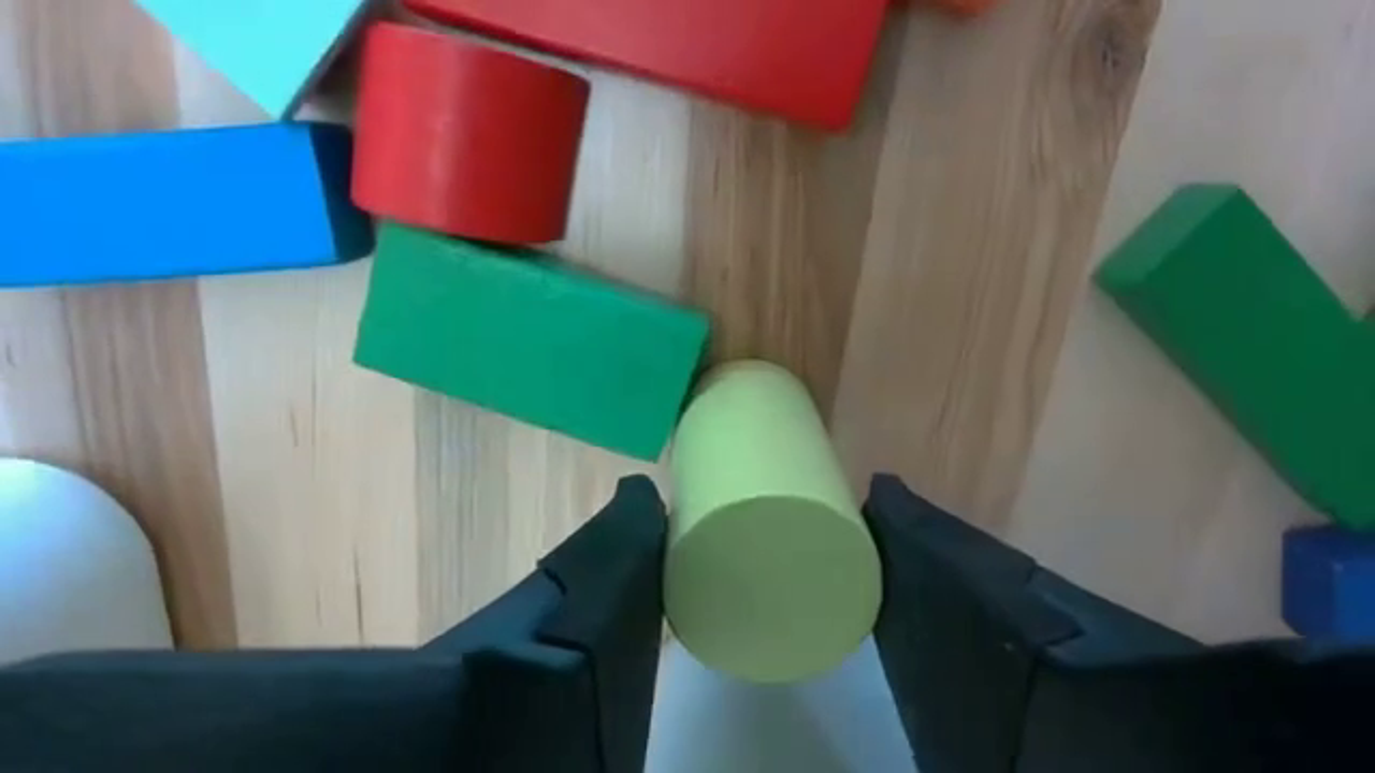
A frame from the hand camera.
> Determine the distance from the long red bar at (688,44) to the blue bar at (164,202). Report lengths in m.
Estimated: 0.094 meters.
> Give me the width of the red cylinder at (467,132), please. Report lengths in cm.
Close to 3.6 centimeters.
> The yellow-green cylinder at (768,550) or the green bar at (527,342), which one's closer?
The yellow-green cylinder is closer.
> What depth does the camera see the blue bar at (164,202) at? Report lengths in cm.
Close to 11.9 centimeters.
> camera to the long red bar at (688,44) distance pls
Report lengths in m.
Roughly 0.109 meters from the viewpoint.
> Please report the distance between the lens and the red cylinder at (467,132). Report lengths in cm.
11.1 centimeters or so.
